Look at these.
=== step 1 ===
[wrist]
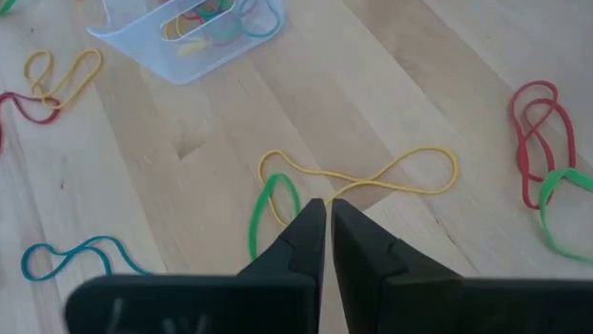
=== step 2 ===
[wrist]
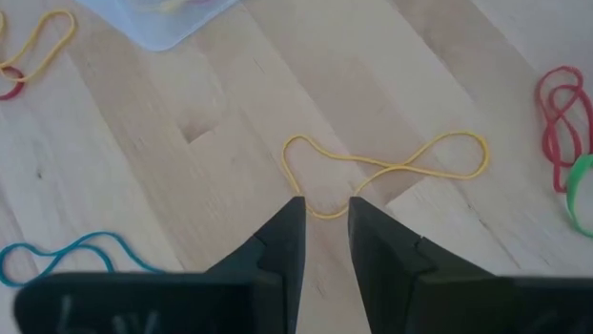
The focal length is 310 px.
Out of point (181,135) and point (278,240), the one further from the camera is point (181,135).
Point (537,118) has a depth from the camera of 20.8 centimetres.
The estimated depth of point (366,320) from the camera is 19.5 centimetres.
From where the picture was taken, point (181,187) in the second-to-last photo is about 24.7 centimetres away.
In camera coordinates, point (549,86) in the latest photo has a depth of 21.1 centimetres.
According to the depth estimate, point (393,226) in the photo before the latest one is 20.5 centimetres from the camera.
